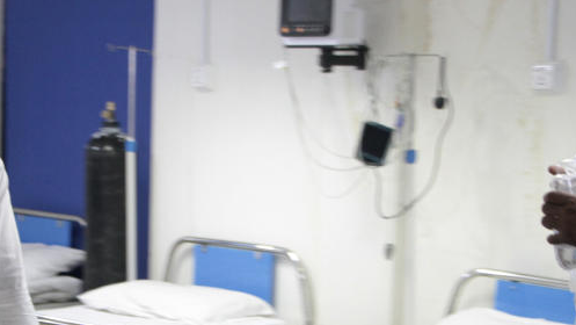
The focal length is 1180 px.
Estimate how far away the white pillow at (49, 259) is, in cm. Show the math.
Edge pixels: (22, 257), (85, 257)
Real size ≈ 34.0 cm
Size in pixels = 85 − 22 = 63 px
Depth = focal length × real size / size in pixels = 1180 × 34.0 / 63 = 636.8 cm
